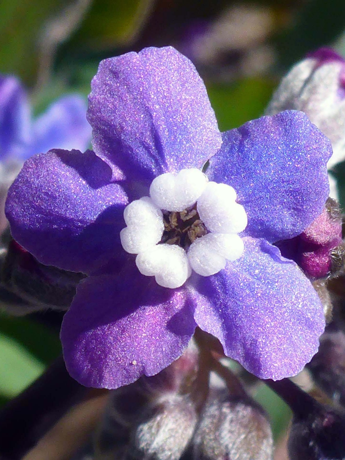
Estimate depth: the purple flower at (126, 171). The camera is 0.034 metres from the purple flower at (126, 171).
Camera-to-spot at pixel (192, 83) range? Around 0.033 metres.
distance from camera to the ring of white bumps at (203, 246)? It's roughly 0.033 metres from the lens.
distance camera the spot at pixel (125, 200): Roughly 0.034 metres from the viewpoint.
